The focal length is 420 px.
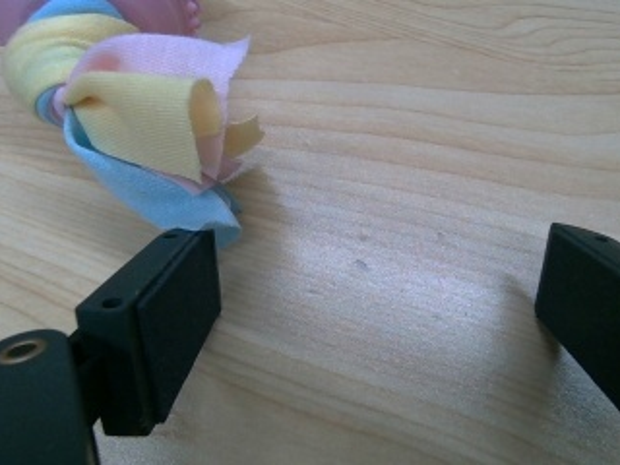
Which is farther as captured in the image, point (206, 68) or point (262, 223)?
point (262, 223)

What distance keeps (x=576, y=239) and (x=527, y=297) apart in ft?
0.093

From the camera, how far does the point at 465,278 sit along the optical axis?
0.103m

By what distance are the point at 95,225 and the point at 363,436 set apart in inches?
3.43

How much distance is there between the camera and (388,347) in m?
0.097

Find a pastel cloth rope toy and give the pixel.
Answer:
[142,117]

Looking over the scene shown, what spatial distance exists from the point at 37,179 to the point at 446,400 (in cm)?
12.5

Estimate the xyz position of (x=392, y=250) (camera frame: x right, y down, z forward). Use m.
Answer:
(0.022, 0.005, 0.108)

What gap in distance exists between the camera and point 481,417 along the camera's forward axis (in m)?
0.088

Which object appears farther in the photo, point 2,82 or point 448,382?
point 2,82

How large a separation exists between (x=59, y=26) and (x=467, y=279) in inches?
4.28

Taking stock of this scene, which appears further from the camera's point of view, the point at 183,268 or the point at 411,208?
the point at 411,208

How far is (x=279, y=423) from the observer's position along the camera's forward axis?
9.1cm

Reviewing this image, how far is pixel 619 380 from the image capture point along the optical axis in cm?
6.6

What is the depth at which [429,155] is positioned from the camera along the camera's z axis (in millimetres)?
121

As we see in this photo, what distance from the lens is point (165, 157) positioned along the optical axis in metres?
0.083

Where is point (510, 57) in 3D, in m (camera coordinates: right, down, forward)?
(0.069, -0.060, 0.138)

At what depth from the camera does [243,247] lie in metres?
0.112
